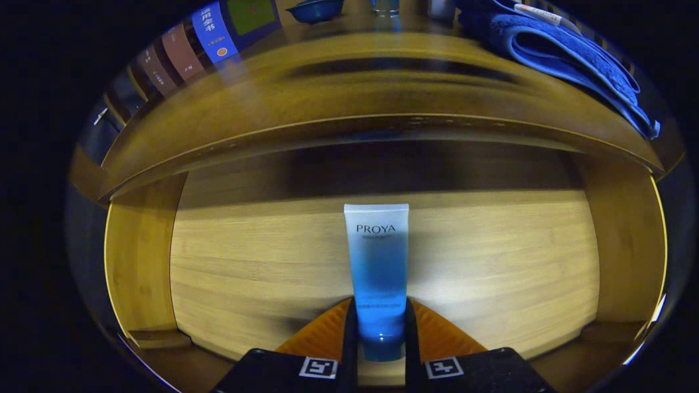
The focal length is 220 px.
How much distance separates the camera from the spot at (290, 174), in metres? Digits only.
0.192

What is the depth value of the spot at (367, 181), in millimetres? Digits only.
174

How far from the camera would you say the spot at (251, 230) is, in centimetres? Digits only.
17.8

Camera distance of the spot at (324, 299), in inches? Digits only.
5.7

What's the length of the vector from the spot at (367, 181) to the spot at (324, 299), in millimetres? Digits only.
112

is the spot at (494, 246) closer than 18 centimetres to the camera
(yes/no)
Yes

